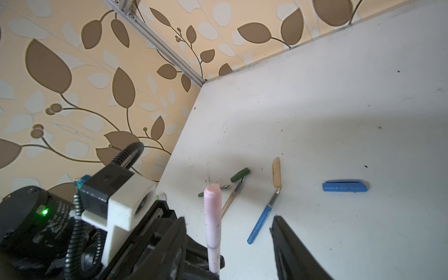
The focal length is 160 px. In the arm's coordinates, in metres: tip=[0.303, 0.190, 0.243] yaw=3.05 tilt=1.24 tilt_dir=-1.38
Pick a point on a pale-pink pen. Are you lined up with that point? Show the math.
Pale-pink pen: at (213, 229)
Going straight down, the gripper lands at: (325, 250)
Gap right in the image ≈ -0.028 m
Gap up in the image ≈ 0.003 m
Image right, in the arm's axes = (cos(yaw), sin(yaw)) = (cos(3.05), sin(3.05)) = (-0.996, 0.091)
Image up, in the arm's axes = (-sin(yaw), cos(yaw)) = (-0.091, -0.996)
Move = gap right · image right + gap up · image up = -0.028 · (-0.996, 0.091) + 0.003 · (-0.091, -0.996) = (0.028, -0.006) m
Goal = tip + move = (0.303, 0.190) + (0.028, -0.006) = (0.331, 0.184) m
Length of the move = √(0.028² + (-0.006)²) = 0.029 m
Lined up (within 0.02 m)? 0.029 ≥ 0.02, so no
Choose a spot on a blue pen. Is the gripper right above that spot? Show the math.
Blue pen: at (268, 208)
Going straight down, the gripper lands at: (325, 250)
Gap right in the image ≈ -0.078 m
Gap up in the image ≈ 0.069 m
Image right, in the arm's axes = (cos(yaw), sin(yaw)) = (cos(3.05), sin(3.05)) = (-0.996, 0.091)
Image up, in the arm's axes = (-sin(yaw), cos(yaw)) = (-0.091, -0.996)
Move = gap right · image right + gap up · image up = -0.078 · (-0.996, 0.091) + 0.069 · (-0.091, -0.996) = (0.071, -0.076) m
Goal = tip + move = (0.303, 0.190) + (0.071, -0.076) = (0.374, 0.114) m
Length of the move = √(0.071² + (-0.076)²) = 0.104 m
Lined up (within 0.02 m)? 0.104 ≥ 0.02, so no
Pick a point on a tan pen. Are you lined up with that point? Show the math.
Tan pen: at (231, 198)
Going straight down, the gripper lands at: (325, 250)
Gap right in the image ≈ -0.175 m
Gap up in the image ≈ 0.107 m
Image right, in the arm's axes = (cos(yaw), sin(yaw)) = (cos(3.05), sin(3.05)) = (-0.996, 0.091)
Image up, in the arm's axes = (-sin(yaw), cos(yaw)) = (-0.091, -0.996)
Move = gap right · image right + gap up · image up = -0.175 · (-0.996, 0.091) + 0.107 · (-0.091, -0.996) = (0.165, -0.122) m
Goal = tip + move = (0.303, 0.190) + (0.165, -0.122) = (0.468, 0.068) m
Length of the move = √(0.165² + (-0.122)²) = 0.205 m
Lined up (within 0.02 m)? 0.205 ≥ 0.02, so no
